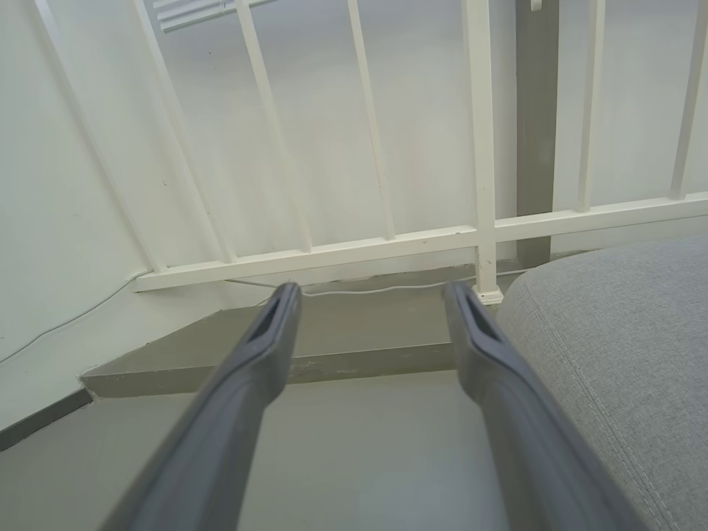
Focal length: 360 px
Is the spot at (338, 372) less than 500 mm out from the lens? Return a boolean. False
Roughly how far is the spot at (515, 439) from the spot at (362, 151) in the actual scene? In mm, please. 885 mm.
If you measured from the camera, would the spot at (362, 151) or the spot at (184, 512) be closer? The spot at (184, 512).
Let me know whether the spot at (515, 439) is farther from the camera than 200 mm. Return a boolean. False
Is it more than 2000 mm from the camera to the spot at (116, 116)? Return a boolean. False
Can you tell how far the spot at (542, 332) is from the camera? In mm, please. 356 mm.
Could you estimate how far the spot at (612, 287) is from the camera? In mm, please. 344 mm.
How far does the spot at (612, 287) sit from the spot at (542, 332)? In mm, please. 79 mm.
